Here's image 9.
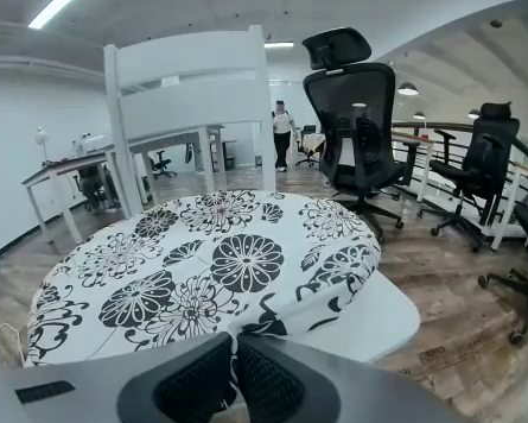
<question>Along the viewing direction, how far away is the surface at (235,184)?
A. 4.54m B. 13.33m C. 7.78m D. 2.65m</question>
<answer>D</answer>
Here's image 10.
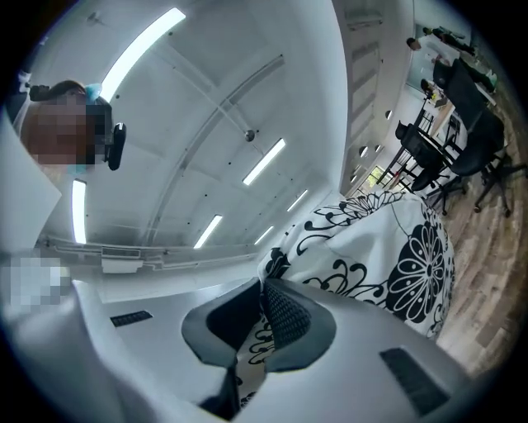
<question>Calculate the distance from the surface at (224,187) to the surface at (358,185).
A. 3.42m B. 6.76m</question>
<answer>B</answer>
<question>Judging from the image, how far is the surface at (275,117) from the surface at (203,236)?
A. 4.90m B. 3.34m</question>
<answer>B</answer>
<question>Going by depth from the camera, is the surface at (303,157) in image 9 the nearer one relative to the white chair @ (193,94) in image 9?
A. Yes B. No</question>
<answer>B</answer>
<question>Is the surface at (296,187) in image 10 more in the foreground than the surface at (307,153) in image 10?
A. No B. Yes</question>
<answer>A</answer>
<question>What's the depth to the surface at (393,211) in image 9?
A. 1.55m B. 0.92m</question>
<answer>A</answer>
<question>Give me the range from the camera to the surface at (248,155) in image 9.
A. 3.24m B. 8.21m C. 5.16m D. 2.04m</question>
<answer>C</answer>
